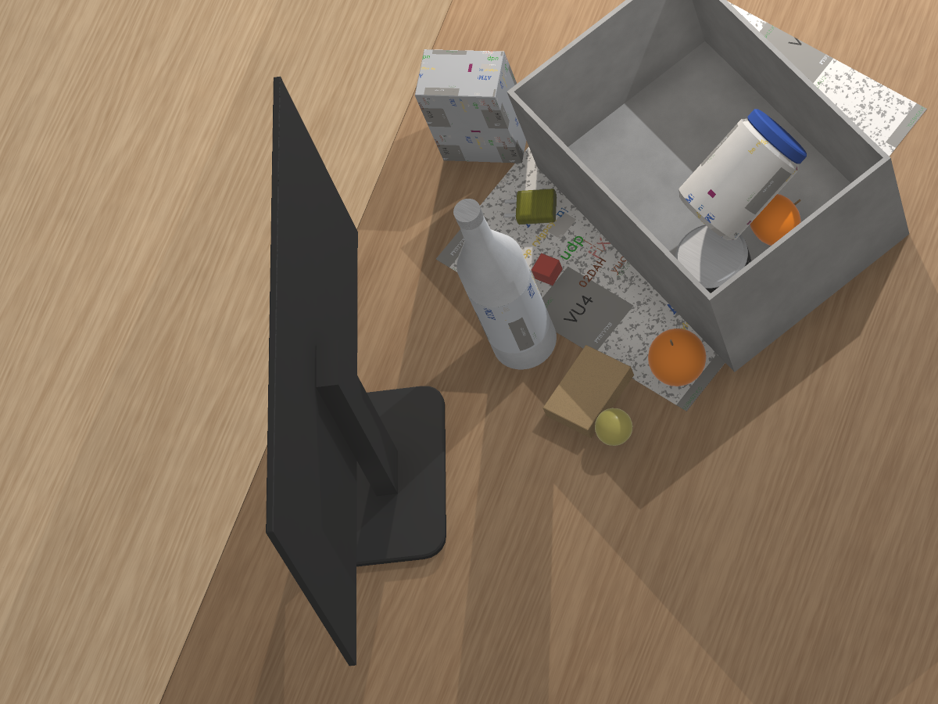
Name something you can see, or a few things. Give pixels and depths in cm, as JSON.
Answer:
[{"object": "box", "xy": [470, 105], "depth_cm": 437.2}, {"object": "ball", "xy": [613, 426], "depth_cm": 423.0}]

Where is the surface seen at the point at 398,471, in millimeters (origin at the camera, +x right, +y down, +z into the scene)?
(-81, 137, 4300)

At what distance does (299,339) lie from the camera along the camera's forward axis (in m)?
4.019

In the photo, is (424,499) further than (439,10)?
No

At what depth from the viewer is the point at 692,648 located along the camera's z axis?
4123 mm

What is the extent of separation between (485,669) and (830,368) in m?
0.521

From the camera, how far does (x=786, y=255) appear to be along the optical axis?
13.671ft

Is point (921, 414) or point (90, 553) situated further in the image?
point (90, 553)

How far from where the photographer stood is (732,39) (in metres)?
4.381

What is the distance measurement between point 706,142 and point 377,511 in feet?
1.948

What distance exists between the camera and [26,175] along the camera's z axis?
5.608 meters

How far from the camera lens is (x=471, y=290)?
4191mm

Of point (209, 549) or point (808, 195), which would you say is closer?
point (808, 195)

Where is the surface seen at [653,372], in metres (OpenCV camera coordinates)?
(0.209, 0.024, 4.261)

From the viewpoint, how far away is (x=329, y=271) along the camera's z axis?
419.7 cm

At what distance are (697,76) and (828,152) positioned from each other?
21.2 centimetres

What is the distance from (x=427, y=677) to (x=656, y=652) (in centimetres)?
25.8

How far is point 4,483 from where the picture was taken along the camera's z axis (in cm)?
536.1
